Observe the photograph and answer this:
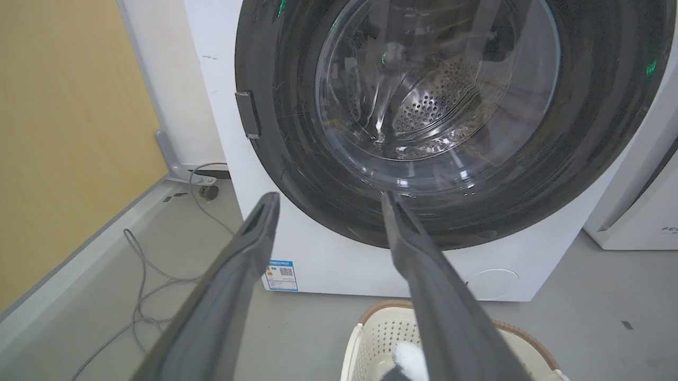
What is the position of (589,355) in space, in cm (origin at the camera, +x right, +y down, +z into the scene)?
(51.3, 34.6, 48.2)

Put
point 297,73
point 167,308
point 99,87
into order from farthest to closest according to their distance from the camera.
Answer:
point 99,87, point 167,308, point 297,73

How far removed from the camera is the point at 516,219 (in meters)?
0.374

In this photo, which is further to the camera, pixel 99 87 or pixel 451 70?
pixel 99 87

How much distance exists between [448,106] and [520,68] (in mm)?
99

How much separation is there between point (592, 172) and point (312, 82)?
390 mm

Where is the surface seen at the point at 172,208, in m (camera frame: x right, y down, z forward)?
(-0.612, 0.090, 0.964)

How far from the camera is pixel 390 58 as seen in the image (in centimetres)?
34.5

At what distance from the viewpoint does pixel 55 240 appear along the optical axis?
0.636 m

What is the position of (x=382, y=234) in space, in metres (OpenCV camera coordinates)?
(0.074, 0.081, 0.419)

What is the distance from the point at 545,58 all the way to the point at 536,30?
0.036 metres

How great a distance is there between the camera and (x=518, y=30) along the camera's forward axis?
0.991 ft

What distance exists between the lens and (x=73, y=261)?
2.257 feet

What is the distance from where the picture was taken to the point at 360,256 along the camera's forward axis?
20.28 inches

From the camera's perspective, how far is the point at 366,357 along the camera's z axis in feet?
1.391

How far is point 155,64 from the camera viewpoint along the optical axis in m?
0.850

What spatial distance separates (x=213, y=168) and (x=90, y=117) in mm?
430

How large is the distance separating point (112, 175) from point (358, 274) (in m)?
0.807

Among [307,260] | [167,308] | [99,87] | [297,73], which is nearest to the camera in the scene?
[297,73]

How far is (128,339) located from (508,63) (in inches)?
34.96

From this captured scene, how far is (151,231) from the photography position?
85.9 cm

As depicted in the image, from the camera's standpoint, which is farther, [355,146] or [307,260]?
[307,260]

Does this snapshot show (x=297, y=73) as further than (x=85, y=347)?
No
